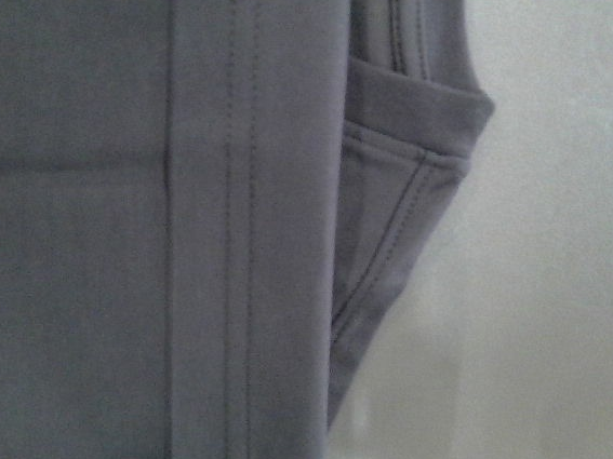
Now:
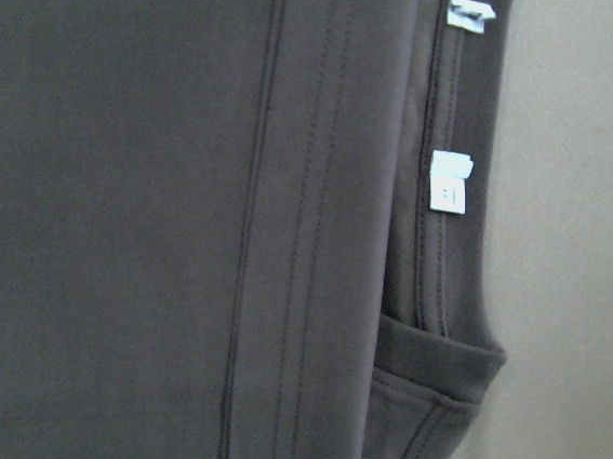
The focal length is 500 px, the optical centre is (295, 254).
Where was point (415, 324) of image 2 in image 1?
[393, 68]
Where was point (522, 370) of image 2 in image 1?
[511, 128]
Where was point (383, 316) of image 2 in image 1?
[356, 60]
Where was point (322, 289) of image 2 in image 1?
[284, 21]
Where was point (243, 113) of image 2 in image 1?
out of view
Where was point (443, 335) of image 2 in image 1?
[425, 78]
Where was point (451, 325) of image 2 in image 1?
[433, 68]
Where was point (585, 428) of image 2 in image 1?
[577, 193]
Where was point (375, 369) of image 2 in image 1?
[348, 122]
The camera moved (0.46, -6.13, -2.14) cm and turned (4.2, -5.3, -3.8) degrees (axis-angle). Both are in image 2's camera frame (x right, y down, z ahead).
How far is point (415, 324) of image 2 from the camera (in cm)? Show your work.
In image 1: (393, 68)
Lens distortion: small
Without the rotation = (393, 68) rotated by (-4.2, 5.3, 3.8) degrees = (450, 113)
Parallax in y = 113 - 324 = -211 px
Pixels from centre = 113 - 254 = -141 px
Depth = (focal length * move down - pixels from centre * move ahead) / parallax = (500 * (-6.13) - (-141) * (-2.14)) / (-211) = (-3065 - 301.74) / (-211) = -3366.74 / (-211) = 16.0 cm
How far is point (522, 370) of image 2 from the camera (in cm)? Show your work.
In image 1: (511, 128)
Lens distortion: small
Without the rotation = (511, 128) rotated by (-4.2, 5.3, 3.8) degrees = (572, 178)
Parallax in y = 178 - 370 = -192 px
Pixels from centre = 178 - 254 = -76 px
Depth = (focal length * move down - pixels from centre * move ahead) / parallax = (500 * (-6.13) - (-76) * (-2.14)) / (-192) = (-3065 - 162.64) / (-192) = -3227.64 / (-192) = 16.8 cm
